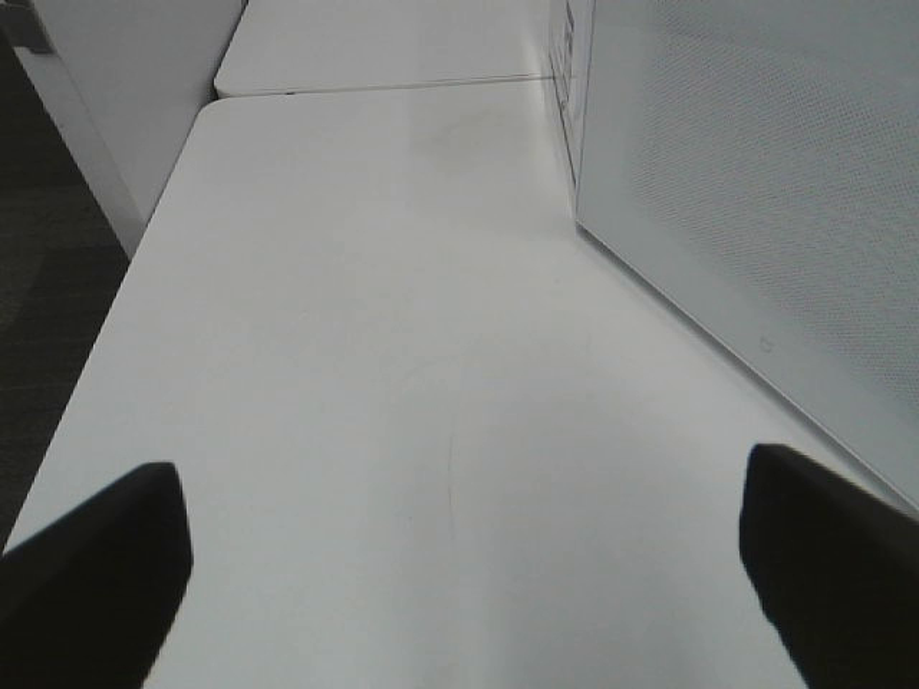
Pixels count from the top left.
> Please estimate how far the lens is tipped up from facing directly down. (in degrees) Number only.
41
